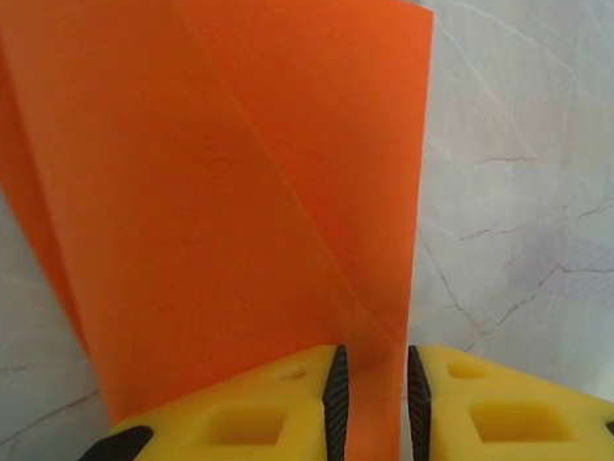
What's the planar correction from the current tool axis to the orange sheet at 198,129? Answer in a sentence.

The in-plane displacement between the gripper axis and the orange sheet at 198,129 amounts to 2.4 cm to the left and 4.8 cm up.

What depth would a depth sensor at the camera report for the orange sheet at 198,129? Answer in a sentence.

From the lens, the orange sheet at 198,129 is about 7.0 cm away.

